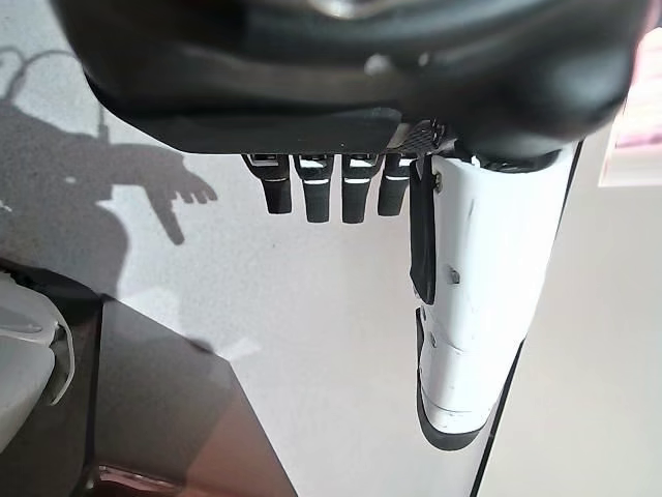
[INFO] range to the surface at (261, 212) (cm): 73.5
